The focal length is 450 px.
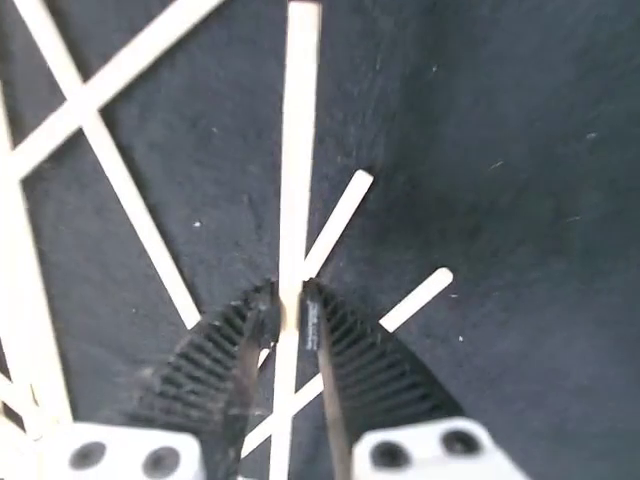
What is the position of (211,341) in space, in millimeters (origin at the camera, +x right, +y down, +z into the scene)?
(-23, 25, 104)

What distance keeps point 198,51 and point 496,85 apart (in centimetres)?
8.7

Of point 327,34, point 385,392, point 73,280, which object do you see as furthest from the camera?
point 73,280

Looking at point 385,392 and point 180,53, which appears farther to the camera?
point 180,53

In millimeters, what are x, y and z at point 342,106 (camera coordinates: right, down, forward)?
(8, -38, 137)

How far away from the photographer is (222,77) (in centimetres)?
13.5

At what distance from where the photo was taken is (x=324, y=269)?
16.0cm

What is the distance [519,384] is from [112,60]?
18.2 centimetres

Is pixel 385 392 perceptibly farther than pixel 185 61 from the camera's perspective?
No

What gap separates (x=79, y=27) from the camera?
132 mm

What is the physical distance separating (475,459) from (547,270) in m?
0.10

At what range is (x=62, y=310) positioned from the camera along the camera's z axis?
0.17 meters

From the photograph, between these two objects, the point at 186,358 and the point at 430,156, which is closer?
the point at 186,358

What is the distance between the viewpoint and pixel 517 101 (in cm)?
13.3

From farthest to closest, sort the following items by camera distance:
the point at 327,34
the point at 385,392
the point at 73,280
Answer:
1. the point at 73,280
2. the point at 327,34
3. the point at 385,392

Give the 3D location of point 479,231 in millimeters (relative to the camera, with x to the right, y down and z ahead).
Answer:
(55, -1, 151)

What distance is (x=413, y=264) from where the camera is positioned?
0.16 metres

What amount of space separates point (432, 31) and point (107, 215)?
0.388ft

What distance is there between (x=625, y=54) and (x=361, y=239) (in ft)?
0.30

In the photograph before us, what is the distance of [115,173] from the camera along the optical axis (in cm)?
14.8

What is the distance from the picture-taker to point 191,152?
5.72 inches

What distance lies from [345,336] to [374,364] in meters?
0.01

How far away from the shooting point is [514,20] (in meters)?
0.12
